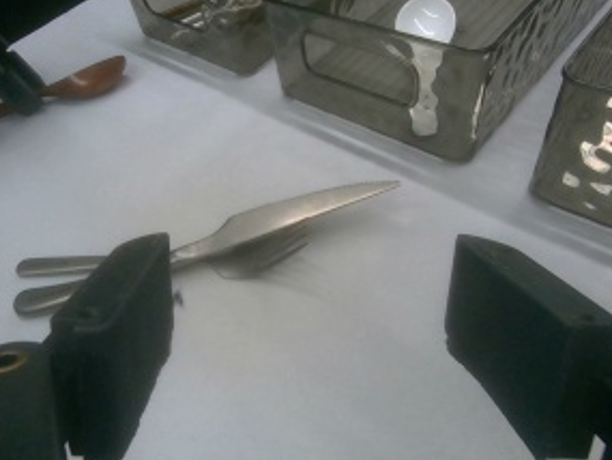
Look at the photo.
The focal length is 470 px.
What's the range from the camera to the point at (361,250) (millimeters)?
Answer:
The distance from the camera to the point at (361,250) is 260 mm.
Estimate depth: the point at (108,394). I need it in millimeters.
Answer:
Seen from the camera, the point at (108,394) lies at a depth of 66 mm.
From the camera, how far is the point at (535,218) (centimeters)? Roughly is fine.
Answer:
The distance between the lens and the point at (535,218) is 26 cm.
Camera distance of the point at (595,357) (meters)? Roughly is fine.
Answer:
Seen from the camera, the point at (595,357) lies at a depth of 0.07 m.
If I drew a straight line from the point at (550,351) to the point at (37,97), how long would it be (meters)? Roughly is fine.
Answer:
From the point at (550,351) to the point at (37,97) it is 0.43 m.
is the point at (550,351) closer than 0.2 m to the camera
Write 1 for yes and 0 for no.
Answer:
1
